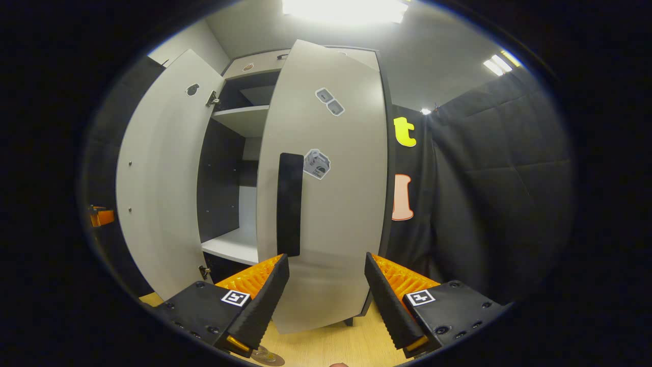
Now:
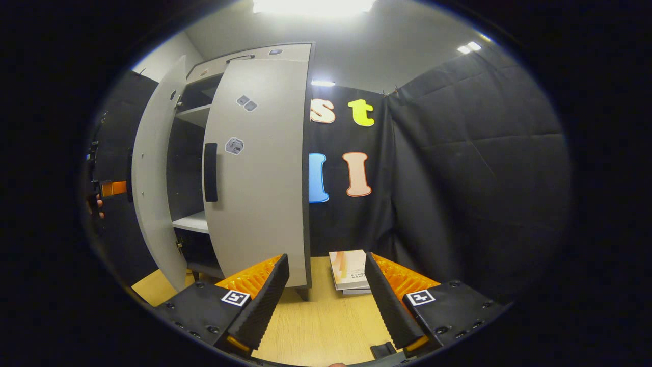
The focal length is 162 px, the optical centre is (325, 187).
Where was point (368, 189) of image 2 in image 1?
[410, 213]
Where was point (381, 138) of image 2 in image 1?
[422, 159]
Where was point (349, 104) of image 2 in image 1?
[393, 121]
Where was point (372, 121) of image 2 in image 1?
[414, 141]
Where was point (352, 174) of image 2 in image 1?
[396, 197]
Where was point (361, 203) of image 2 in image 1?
[400, 227]
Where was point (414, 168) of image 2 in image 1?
[457, 192]
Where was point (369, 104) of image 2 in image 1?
[410, 123]
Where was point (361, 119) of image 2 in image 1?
[404, 138]
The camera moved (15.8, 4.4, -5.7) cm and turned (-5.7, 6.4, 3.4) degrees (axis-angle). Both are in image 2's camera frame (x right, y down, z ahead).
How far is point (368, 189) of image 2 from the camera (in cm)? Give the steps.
In image 1: (410, 213)
Lens distortion: too large to triangulate
Depth by eye ~ 107.0 cm
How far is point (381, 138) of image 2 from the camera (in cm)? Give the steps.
In image 1: (422, 159)
Lens distortion: too large to triangulate
Depth by eye ~ 112.3 cm
